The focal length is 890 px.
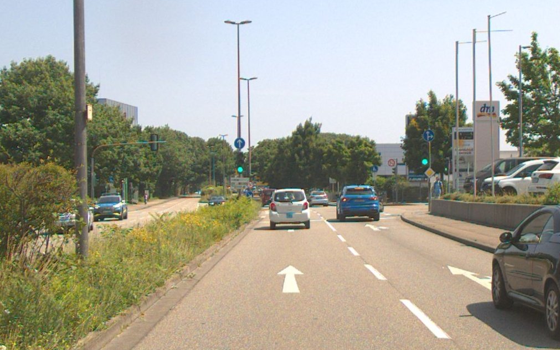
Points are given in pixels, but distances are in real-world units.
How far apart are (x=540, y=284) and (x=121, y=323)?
15.5 feet

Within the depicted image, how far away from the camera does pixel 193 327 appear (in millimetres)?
10141

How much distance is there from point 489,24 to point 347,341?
91.6 ft

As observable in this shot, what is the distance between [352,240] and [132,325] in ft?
58.2

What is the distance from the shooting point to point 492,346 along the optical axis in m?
9.02

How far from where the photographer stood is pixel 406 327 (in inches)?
403

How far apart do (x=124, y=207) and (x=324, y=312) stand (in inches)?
1962

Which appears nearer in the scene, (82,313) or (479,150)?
(82,313)

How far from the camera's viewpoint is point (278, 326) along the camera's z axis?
10024 mm

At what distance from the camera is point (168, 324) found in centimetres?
1031

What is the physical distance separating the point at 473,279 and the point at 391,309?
4.31 meters

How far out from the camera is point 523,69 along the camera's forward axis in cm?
5147

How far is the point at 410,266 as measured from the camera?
1811cm

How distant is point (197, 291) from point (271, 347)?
4.92 m

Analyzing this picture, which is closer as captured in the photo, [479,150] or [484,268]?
[484,268]

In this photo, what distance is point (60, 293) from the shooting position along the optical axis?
815 cm

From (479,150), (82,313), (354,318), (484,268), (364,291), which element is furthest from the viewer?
(479,150)

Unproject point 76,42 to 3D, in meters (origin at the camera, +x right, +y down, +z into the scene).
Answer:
(-2.71, -1.68, 11.98)

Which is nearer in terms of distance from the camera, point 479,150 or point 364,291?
point 364,291

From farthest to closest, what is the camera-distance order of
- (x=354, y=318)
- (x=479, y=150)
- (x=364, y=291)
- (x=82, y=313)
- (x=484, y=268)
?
(x=479, y=150) → (x=484, y=268) → (x=364, y=291) → (x=354, y=318) → (x=82, y=313)

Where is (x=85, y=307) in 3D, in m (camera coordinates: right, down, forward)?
(-1.77, 1.15, 8.19)

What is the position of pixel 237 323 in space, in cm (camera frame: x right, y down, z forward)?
(-49, 164, 1036)

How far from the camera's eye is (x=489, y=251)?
2294 centimetres
